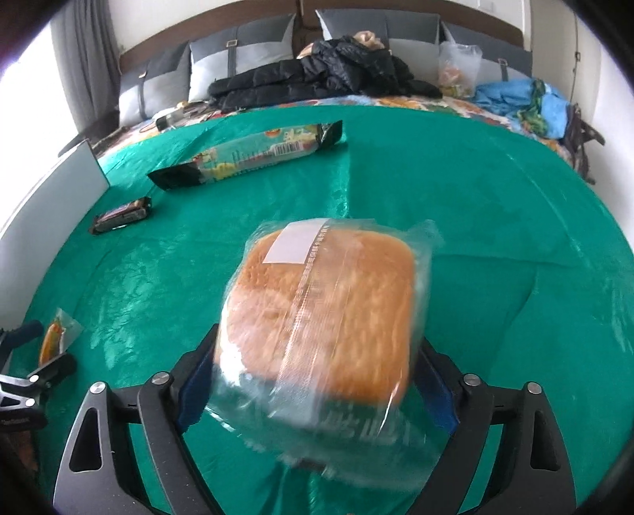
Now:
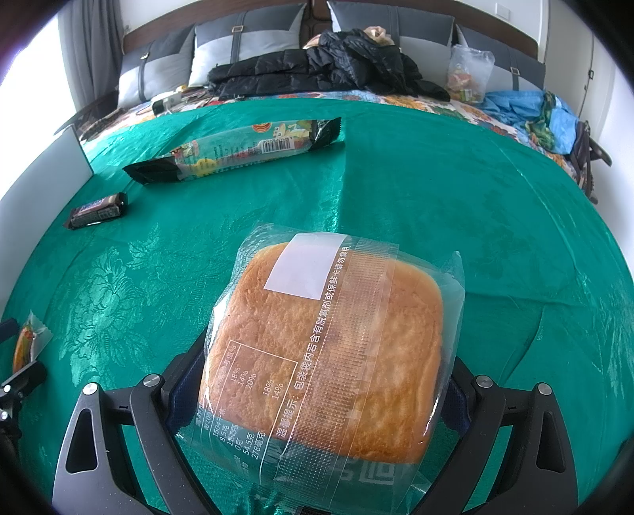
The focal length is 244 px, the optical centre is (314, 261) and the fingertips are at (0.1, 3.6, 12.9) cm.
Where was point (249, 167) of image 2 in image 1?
[264, 169]
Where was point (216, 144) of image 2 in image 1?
[233, 150]
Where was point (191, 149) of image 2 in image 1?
[210, 155]
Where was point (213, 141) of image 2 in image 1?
[230, 147]
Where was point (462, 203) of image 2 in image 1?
[455, 185]
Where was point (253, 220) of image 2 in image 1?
[275, 210]
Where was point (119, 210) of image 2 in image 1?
[145, 212]
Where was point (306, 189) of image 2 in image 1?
[317, 183]
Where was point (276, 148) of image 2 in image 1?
[287, 150]
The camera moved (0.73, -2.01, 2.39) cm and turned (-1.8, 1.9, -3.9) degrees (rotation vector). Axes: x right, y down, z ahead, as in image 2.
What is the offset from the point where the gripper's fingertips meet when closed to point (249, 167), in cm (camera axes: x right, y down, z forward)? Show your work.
Match in image 1: (264, 169)
Lens distortion: too large to triangulate
Estimated depth ~ 20.4 cm
Right of the camera ~ -5.9 cm
Down from the camera ~ -8.5 cm
From the fingertips = (right, down, depth) - fingertips = (-5.9, -8.5, 20.4) - (0.1, 3.6, 12.9) = (-6.0, -12.1, 7.5) cm
Between the fingers? no
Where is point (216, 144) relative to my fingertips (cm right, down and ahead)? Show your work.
Match in image 1: (233, 150)
Lens distortion: too large to triangulate
Estimated depth ~ 18.8 cm
Right of the camera ~ -8.8 cm
Down from the camera ~ -10.5 cm
From the fingertips = (right, down, depth) - fingertips = (-8.8, -10.5, 18.8) - (0.1, 3.6, 12.9) = (-8.9, -14.1, 5.9) cm
Between the fingers? no
